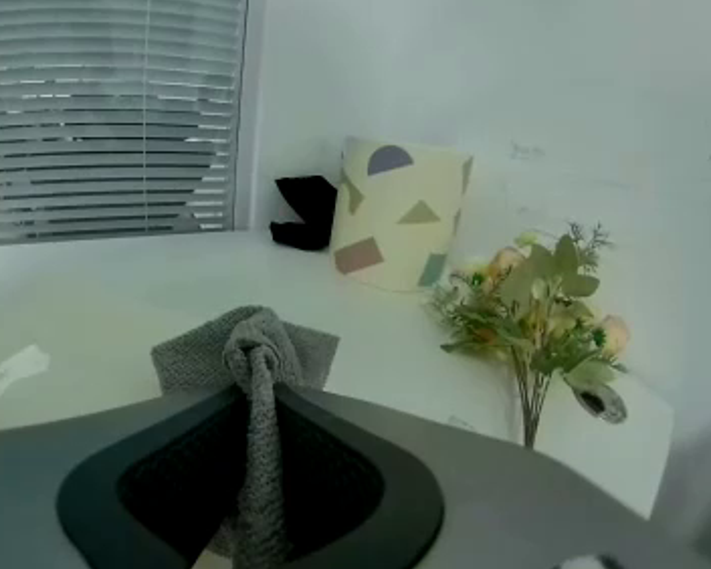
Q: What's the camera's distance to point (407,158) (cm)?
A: 33.8 cm
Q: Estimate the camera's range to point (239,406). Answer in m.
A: 0.096 m
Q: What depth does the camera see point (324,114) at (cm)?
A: 49.7 cm
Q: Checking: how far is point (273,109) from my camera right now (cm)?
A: 44.1 cm
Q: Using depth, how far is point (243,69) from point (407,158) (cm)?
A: 30.2 cm
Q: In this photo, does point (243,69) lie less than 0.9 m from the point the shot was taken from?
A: yes
